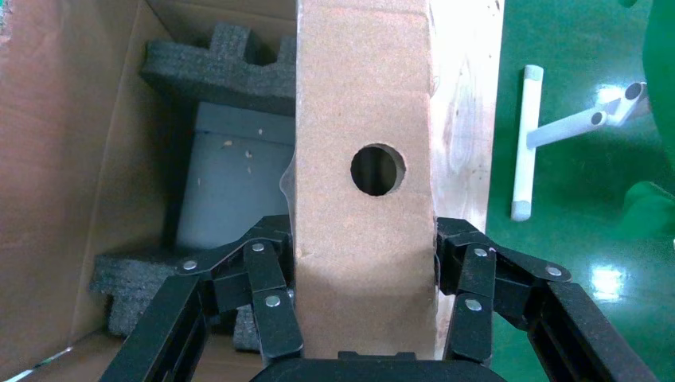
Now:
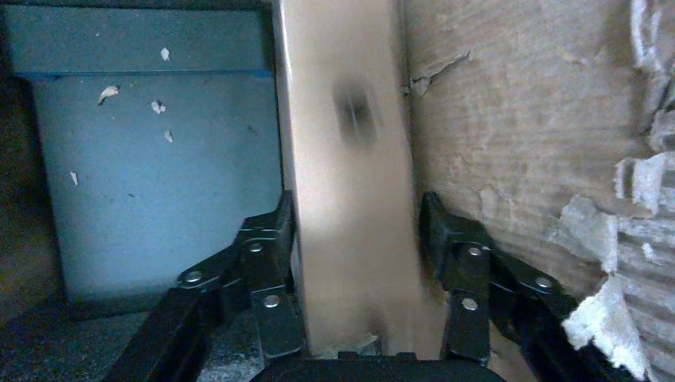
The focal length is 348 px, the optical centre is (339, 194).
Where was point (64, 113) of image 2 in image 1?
[204, 149]
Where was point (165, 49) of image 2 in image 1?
[260, 129]
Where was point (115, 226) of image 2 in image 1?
[209, 210]
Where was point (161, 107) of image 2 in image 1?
[250, 155]
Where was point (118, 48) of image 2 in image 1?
[239, 125]
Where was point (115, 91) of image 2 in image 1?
[230, 143]
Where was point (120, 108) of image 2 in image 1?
[230, 152]
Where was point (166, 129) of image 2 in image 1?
[249, 166]
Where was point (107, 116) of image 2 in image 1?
[223, 155]
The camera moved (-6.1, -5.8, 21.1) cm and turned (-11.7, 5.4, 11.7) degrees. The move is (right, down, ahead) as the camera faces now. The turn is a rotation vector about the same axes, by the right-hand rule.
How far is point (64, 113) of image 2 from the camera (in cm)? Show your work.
Match in image 1: (204, 149)
Lens distortion: small
Corrected for the turn = (204, 149) rotated by (11.7, -5.4, -11.7) degrees = (144, 106)
Parallax in x = 144 - 64 = 80 px
Pixels from centre = 144 - 339 = -195 px
Depth = (focal length · move right - pixels from centre · move ahead) / parallax = (348 · (-6.1) - (-195) · 21.1) / 80 = (-2122.8 - (-4114.5)) / 80 = 1991.7 / 80 = 24.9 cm
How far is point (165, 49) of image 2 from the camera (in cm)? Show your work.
Match in image 1: (260, 129)
Lens distortion: small
Corrected for the turn = (260, 129) rotated by (11.7, -5.4, -11.7) degrees = (199, 72)
Parallax in x = 199 - 165 = 34 px
Pixels from centre = 199 - 339 = -140 px
Depth = (focal length · move right - pixels from centre · move ahead) / parallax = (348 · (-6.1) - (-140) · 21.1) / 34 = (-2122.8 - (-2954)) / 34 = 831.2 / 34 = 24.4 cm
